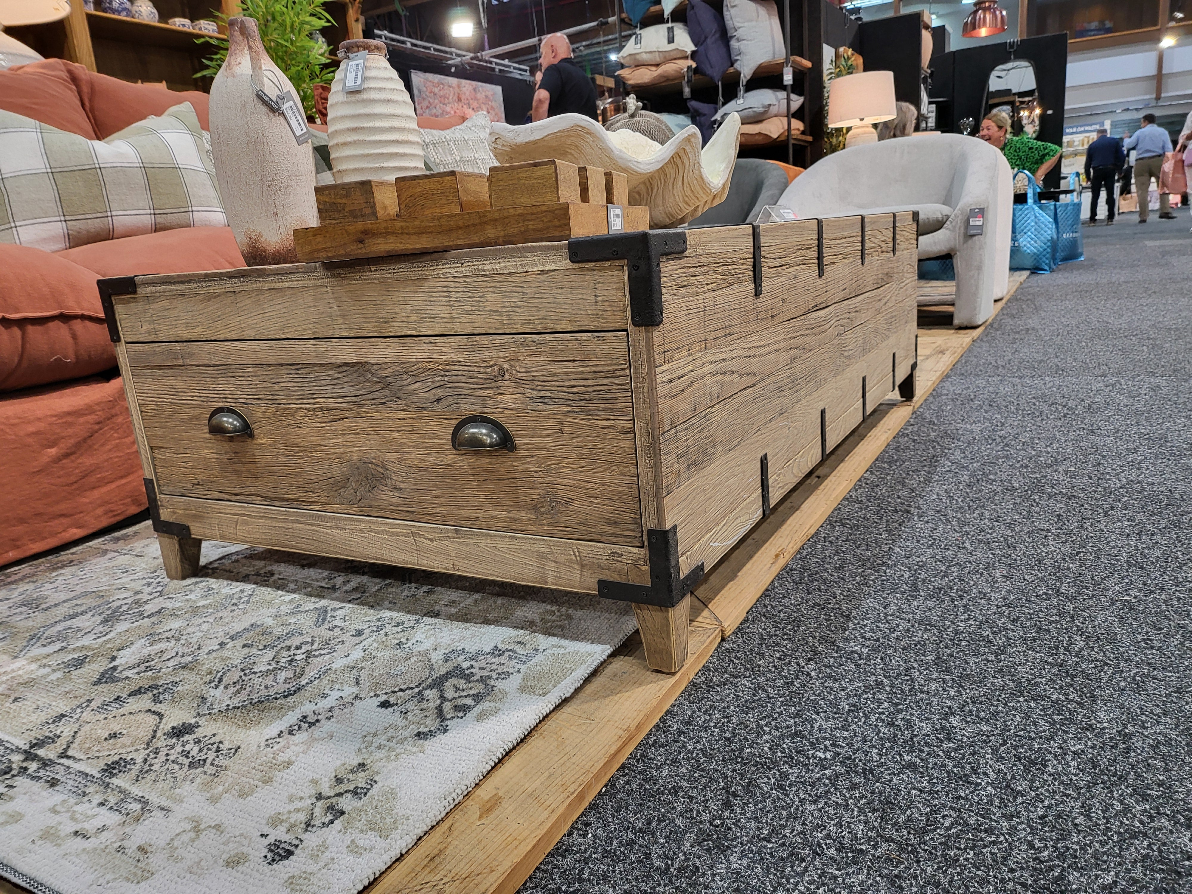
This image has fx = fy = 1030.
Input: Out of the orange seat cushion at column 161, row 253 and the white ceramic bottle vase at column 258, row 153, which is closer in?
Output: the white ceramic bottle vase
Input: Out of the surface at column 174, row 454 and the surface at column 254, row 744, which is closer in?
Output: the surface at column 254, row 744
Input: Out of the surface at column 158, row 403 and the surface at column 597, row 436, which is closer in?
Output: the surface at column 597, row 436
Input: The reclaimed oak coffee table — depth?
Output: 1.36 m
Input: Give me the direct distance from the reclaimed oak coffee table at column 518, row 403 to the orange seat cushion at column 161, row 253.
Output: 1.13 m
